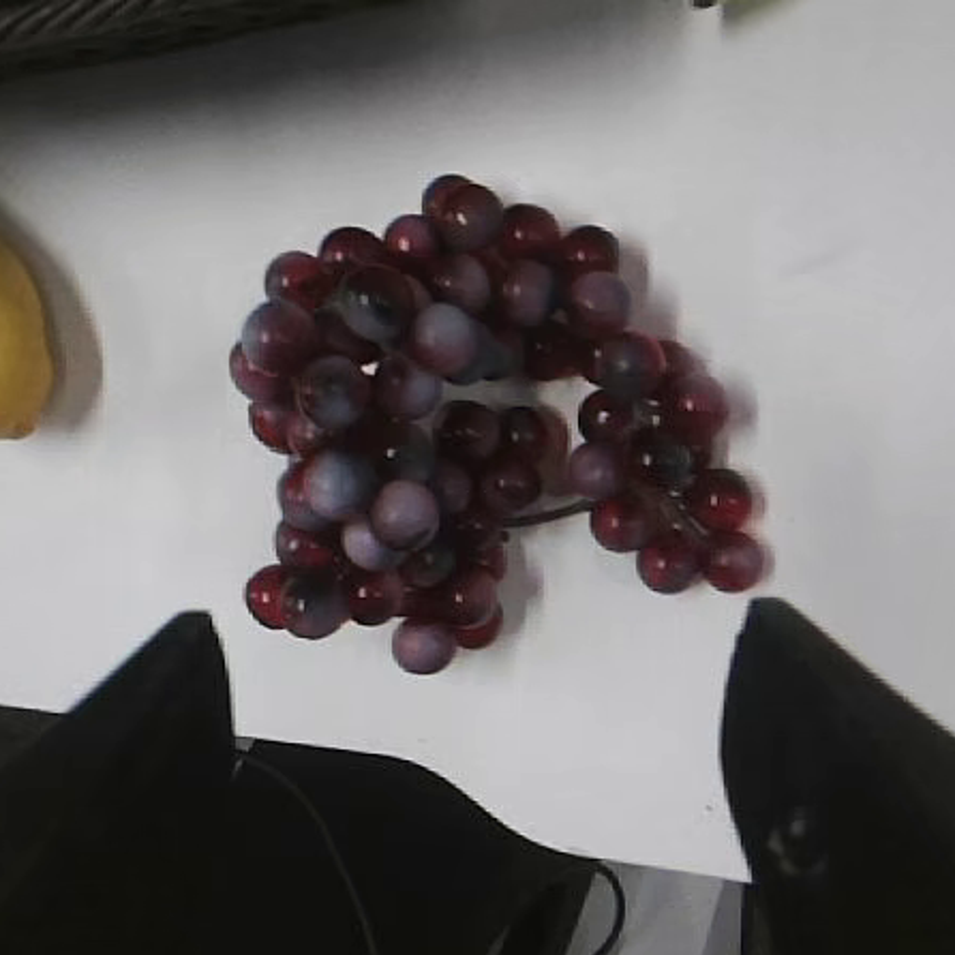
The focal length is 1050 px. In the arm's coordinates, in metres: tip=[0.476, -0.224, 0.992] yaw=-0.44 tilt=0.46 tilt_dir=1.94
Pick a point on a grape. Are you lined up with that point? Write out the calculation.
Grape: at (407, 508)
Going straight down, the gripper lands at: (687, 492)
Gap right in the image ≈ -0.063 m
Gap up in the image ≈ 0.000 m
Image right, in the arm's axes = (cos(yaw), sin(yaw)) = (cos(-0.44), sin(-0.44)) = (0.905, -0.426)
Image up, in the arm's axes = (-sin(yaw), cos(yaw)) = (0.426, 0.905)
Move = gap right × image right + gap up × image up = -0.063 × (0.905, -0.426) + 0.000 × (0.426, 0.905) = (-0.057, 0.027) m
Goal = tip + move = (0.476, -0.224) + (-0.057, 0.027) = (0.419, -0.197) m
Distance to move = √((-0.057)² + 0.027²) = 0.063 m
Lined up (within 0.02 m)? 0.063 ≥ 0.02, so no
